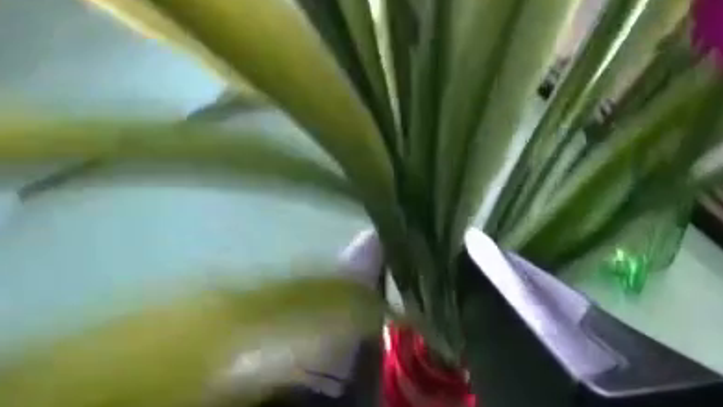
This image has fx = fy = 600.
Q1. What's the range from the camera to the spot at pixel <117, 50>?
1. 625 mm
2. 434 mm
3. 302 mm
A1. 2

Q2. What's the range from the camera to the spot at pixel <533, 341>?
1. 35 mm
2. 142 mm
3. 284 mm
4. 71 mm
A2. 4

Q3. What's the range from the camera to the spot at pixel <368, 280>?
1. 82 mm
2. 40 mm
A3. 1

Q4. What's the range from the camera to the spot at pixel <638, 357>?
1. 44 mm
2. 63 mm
A4. 2

Q5. What's the range from the camera to the spot at pixel <189, 184>?
1. 220 mm
2. 350 mm
A5. 2

